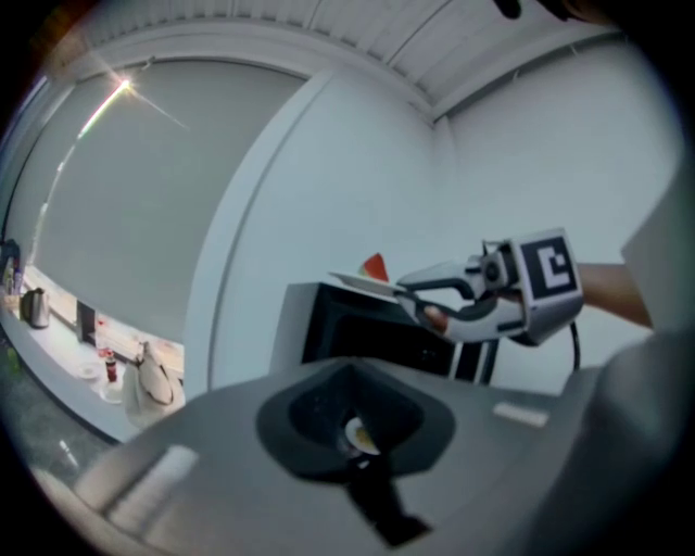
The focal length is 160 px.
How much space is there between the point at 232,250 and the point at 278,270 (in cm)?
18.7

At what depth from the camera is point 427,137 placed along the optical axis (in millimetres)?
1149

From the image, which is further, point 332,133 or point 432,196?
point 432,196

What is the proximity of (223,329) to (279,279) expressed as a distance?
0.904ft

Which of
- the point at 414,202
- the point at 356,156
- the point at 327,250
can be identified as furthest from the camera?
the point at 414,202

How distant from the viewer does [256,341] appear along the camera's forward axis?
1.716 ft

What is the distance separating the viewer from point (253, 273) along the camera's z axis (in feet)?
1.791

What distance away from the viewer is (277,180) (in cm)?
60.6

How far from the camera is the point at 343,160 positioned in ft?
2.486

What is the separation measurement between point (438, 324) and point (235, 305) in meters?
0.613

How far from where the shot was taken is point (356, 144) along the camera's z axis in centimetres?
81.0

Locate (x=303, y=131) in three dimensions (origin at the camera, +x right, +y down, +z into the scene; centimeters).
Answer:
(-23.9, -76.5, 67.2)

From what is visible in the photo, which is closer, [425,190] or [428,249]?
[428,249]

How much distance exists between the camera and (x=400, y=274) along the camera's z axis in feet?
2.717

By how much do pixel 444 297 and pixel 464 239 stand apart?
31.6 centimetres

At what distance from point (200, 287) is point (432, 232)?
3.761ft

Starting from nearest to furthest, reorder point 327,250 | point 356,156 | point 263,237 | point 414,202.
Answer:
point 263,237
point 327,250
point 356,156
point 414,202

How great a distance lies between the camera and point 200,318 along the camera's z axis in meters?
0.441

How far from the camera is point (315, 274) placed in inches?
25.27

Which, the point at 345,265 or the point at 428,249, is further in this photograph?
the point at 428,249

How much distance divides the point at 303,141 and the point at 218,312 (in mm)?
862

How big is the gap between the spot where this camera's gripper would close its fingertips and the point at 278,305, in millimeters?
534

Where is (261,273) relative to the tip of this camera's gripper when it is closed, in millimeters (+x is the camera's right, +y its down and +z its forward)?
(-330, -71, 447)

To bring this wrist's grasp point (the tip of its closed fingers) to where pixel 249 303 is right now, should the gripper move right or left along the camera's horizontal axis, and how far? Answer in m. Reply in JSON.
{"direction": "left", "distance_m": 0.365}

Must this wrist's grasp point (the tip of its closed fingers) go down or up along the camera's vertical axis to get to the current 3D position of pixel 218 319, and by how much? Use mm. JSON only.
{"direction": "down", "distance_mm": 95}

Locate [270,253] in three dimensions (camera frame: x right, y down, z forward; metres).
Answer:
(-0.294, -0.091, 0.578)

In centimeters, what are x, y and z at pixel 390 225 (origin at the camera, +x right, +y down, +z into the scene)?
(21.9, -28.0, 83.5)
